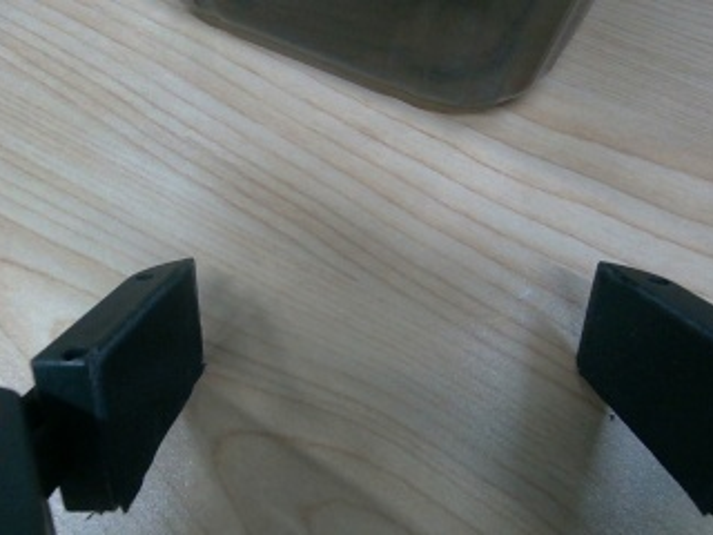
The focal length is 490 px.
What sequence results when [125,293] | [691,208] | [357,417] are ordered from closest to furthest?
[125,293], [357,417], [691,208]

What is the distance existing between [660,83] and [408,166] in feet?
0.26

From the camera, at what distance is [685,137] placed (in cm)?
13.1

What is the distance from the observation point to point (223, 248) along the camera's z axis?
0.369 ft

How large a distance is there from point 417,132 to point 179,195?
64mm

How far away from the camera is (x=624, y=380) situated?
0.08 meters

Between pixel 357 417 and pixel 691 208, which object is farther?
pixel 691 208

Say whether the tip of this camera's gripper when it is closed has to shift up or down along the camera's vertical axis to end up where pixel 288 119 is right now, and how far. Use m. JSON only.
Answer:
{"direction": "up", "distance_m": 0.047}

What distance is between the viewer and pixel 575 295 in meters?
0.11

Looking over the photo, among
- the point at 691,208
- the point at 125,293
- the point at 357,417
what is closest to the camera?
the point at 125,293

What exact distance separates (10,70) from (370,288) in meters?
0.13

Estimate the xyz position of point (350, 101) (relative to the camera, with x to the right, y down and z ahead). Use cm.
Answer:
(-0.2, -4.6, 13.5)

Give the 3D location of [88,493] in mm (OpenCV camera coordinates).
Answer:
(-35, 30, 62)

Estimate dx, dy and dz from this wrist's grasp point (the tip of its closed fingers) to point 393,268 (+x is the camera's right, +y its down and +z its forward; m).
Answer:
(0.003, -0.006, -0.002)

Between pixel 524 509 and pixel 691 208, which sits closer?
pixel 524 509

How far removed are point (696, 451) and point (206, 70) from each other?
0.14 meters

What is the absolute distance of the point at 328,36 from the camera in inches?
5.30

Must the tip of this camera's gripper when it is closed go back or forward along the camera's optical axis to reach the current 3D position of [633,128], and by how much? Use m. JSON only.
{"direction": "forward", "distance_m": 0.020}

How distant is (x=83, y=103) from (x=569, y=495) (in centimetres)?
15.2

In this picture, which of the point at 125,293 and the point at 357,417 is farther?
the point at 357,417

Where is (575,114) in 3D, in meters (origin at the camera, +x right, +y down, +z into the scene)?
(0.060, -0.042, 0.134)

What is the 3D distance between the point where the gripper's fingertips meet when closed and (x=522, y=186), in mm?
46

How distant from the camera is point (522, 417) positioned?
0.315 feet

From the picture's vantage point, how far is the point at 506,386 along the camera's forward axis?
9.9cm

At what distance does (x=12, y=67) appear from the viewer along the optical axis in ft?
0.46

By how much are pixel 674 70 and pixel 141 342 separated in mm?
160

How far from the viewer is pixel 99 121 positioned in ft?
0.43
